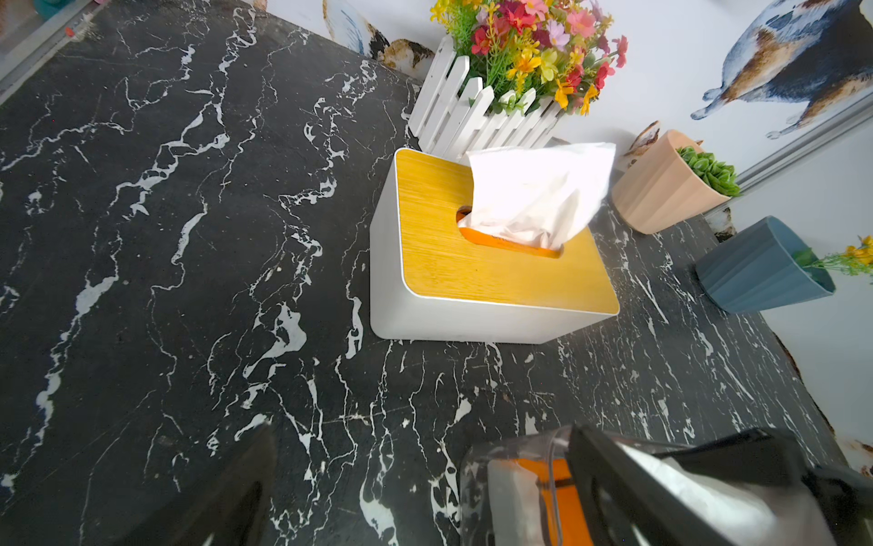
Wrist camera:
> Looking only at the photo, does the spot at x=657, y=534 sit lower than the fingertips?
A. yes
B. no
A. yes
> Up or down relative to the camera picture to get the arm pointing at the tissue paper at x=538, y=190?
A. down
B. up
B. up
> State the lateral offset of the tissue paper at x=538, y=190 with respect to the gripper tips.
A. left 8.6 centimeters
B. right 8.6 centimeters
B. right 8.6 centimeters
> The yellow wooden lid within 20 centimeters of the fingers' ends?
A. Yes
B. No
A. Yes
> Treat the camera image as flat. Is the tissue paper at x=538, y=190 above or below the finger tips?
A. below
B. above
B. above
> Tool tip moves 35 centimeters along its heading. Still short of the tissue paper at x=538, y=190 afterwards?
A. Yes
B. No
B. No
